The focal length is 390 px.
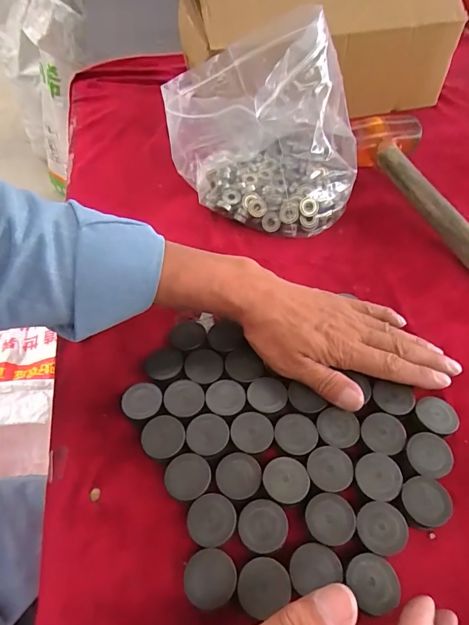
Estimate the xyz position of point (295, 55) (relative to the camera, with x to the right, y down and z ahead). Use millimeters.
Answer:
(52, -215, 343)

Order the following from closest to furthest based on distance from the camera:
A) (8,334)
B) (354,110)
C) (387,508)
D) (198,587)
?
(198,587) → (387,508) → (354,110) → (8,334)

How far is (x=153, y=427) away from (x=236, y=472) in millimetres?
73

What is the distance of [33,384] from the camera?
31.91 inches

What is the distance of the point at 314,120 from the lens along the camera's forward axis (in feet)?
1.247

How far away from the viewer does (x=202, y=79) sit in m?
0.463

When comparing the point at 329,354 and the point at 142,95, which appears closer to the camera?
the point at 329,354

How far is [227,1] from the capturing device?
1.929 feet

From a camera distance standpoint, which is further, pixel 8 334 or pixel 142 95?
pixel 8 334

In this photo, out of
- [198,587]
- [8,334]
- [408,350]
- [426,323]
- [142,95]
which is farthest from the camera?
[8,334]

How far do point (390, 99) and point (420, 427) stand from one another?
0.544 m

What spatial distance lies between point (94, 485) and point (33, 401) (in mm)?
592

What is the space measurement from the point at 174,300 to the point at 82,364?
0.339 feet

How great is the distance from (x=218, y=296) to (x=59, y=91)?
1.298 metres

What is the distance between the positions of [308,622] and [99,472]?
0.602 feet

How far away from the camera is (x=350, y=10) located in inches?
26.28

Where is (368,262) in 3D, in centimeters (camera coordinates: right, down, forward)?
(14.3, -5.2, 42.3)

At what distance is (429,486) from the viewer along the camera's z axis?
0.878 ft

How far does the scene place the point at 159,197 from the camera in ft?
1.698

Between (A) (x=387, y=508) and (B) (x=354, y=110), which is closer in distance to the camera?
(A) (x=387, y=508)

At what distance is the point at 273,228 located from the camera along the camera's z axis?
45.6 cm

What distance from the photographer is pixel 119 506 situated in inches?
11.03

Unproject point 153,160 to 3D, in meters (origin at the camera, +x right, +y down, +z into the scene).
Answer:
(-0.117, -0.217, 0.576)
